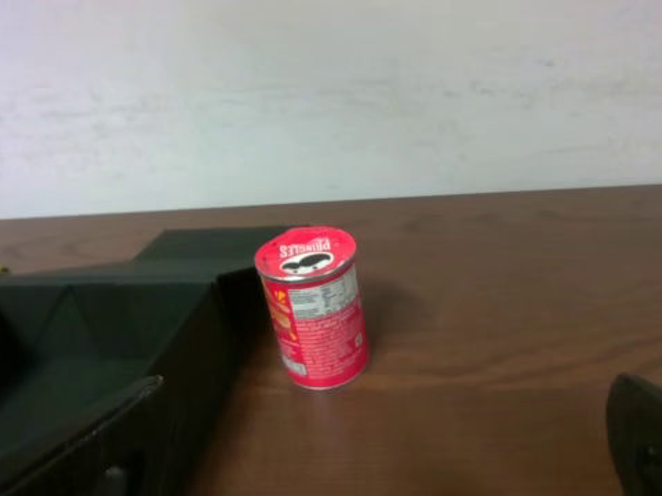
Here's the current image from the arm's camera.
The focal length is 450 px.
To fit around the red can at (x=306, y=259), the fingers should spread 6.0 cm.
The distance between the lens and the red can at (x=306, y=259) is 30.3 cm.
